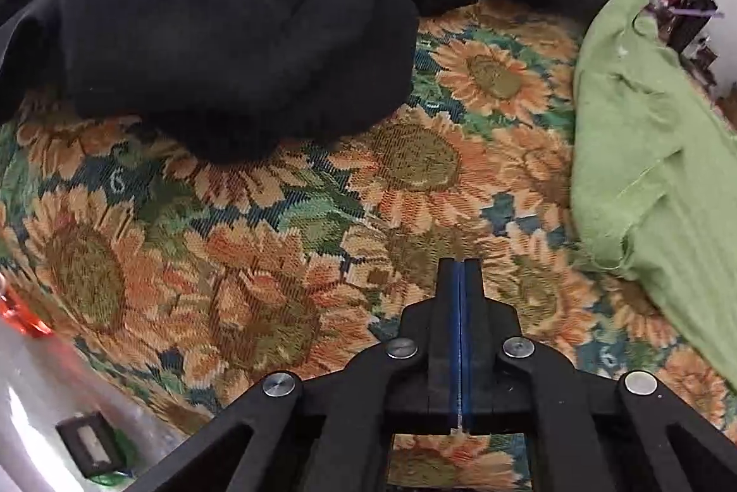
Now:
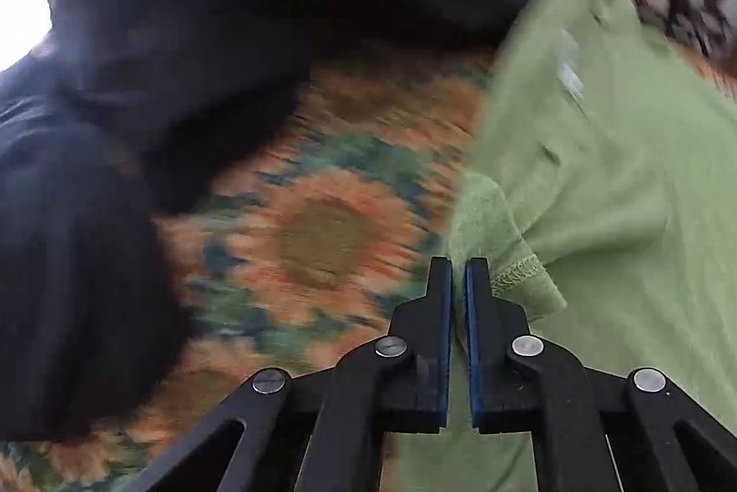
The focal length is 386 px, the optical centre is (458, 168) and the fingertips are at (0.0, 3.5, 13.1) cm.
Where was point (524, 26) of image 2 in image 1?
[608, 12]
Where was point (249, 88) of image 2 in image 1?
out of view
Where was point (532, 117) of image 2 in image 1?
[605, 62]
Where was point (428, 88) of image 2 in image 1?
[540, 27]
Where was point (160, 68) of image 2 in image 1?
out of view
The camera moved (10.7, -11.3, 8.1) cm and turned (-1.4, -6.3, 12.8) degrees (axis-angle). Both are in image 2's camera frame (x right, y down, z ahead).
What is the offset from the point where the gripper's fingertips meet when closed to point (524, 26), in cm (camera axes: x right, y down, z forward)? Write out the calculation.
In image 1: (608, 12)
Lens distortion: too large to triangulate
Depth ≈ 26.5 cm
Right of the camera ≈ 4.8 cm
Down from the camera ≈ -10.3 cm
From the fingertips = (right, down, depth) − fingertips = (4.8, -10.3, 26.5) − (0.0, 3.5, 13.1) = (4.8, -13.8, 13.4) cm
Between the fingers? no
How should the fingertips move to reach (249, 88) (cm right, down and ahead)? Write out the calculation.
In image 1: out of view, so can't triangulate
Depth ≈ 17.7 cm
Right of the camera ≈ -10.8 cm
Down from the camera ≈ -4.2 cm
From the fingertips = (right, down, depth) − fingertips = (-10.8, -4.2, 17.7) − (0.0, 3.5, 13.1) = (-10.8, -7.7, 4.6) cm
Between the fingers? no
